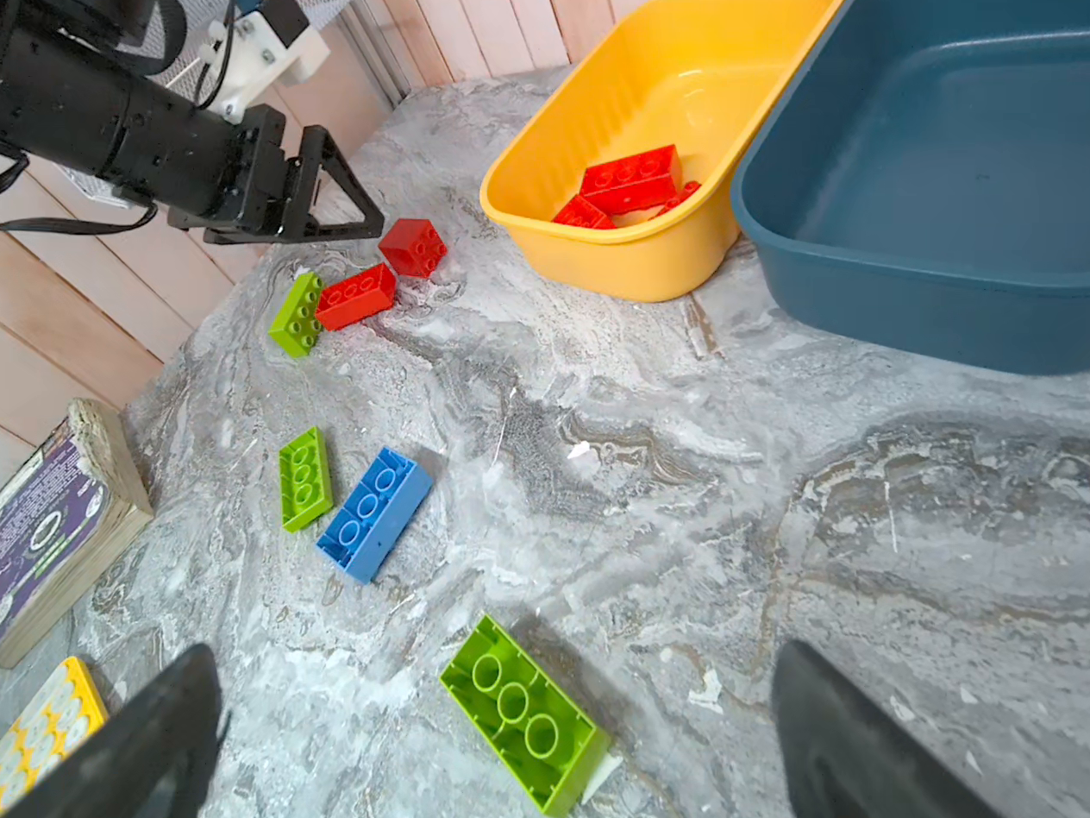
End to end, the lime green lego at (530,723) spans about 7cm.
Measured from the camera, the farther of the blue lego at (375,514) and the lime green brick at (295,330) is the lime green brick.
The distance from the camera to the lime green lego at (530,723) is 22cm.
